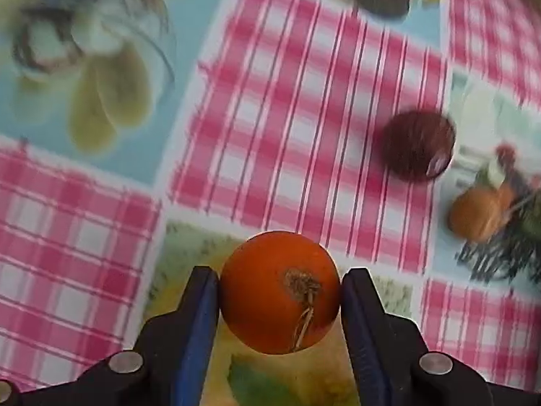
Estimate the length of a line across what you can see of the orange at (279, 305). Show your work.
Physical size ≈ 3.4 cm
Endpoints: (279, 231), (279, 353)
Apparent size = 353 - 231 = 122 px
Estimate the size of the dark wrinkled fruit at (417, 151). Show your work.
Physical size ≈ 3.2 cm
Endpoints: (417, 110), (417, 181)
Apparent size = 181 - 110 = 71 px
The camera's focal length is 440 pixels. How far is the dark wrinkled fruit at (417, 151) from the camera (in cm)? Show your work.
Depth = focal length * physical size / apparent size = 440 * 3.2 / 71 = 19.8 cm
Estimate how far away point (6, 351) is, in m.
0.130
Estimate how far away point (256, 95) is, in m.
0.194
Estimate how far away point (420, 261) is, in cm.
19.7
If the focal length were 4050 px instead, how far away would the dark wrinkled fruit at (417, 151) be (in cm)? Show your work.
Depth = focal length * physical size / apparent size = 4050 * 3.2 / 71 = 182.5 cm
